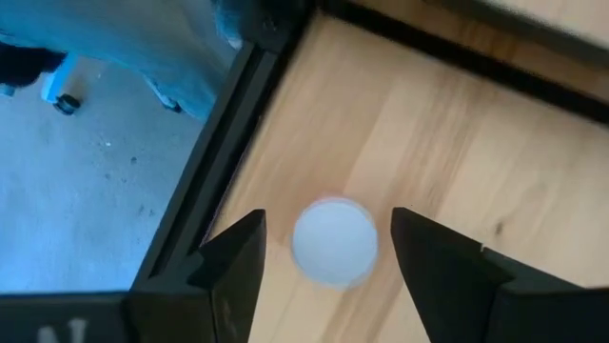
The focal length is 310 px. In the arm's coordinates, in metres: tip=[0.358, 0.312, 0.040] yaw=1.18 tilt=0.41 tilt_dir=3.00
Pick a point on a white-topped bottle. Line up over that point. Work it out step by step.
White-topped bottle: pixel (334, 241)
Where the gripper would land: (335, 222)
Gap right in the image ≈ 0.001 m
Gap up in the image ≈ -0.004 m
Image right, in the arm's axes = (cos(yaw), sin(yaw)) = (cos(1.18), sin(1.18)) = (0.381, 0.925)
Image up, in the arm's axes = (-sin(yaw), cos(yaw)) = (-0.925, 0.381)
Move = gap right × image right + gap up × image up = 0.001 × (0.381, 0.925) + (-0.004) × (-0.925, 0.381) = (0.004, -0.001) m
Goal = tip + move = (0.358, 0.312) + (0.004, -0.001) = (0.362, 0.311) m
Distance to move = √(0.004² + (-0.001)²) = 0.004 m
Lined up before the move (within 0.02 m)? 0.004 < 0.02, so yes
